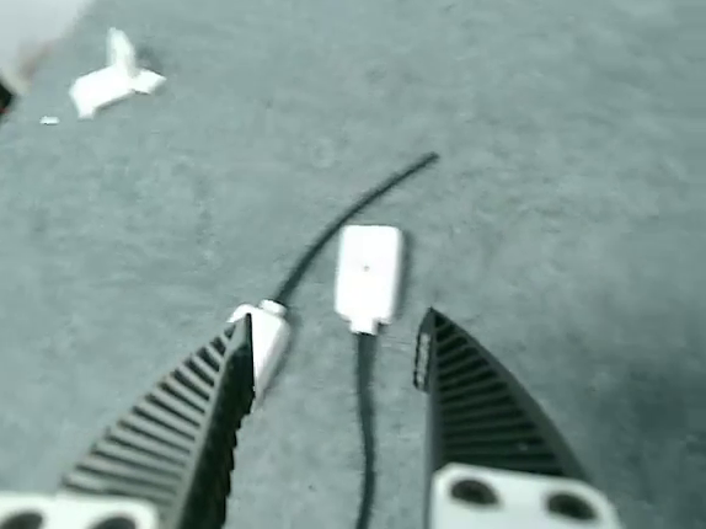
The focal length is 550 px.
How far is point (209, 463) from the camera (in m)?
0.089
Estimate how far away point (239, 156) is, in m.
0.361
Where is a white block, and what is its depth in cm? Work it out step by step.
Location: (365, 273)
Edges: (364, 332), (372, 225)
Apparent span = sqrt((372 - 364)^2 + (332 - 225)^2) = 107 px
True span: about 5.5 cm
Depth = focal length * true span / apparent span = 550 * 5.5 / 107 = 28.3 cm
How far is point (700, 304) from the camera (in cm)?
25.5
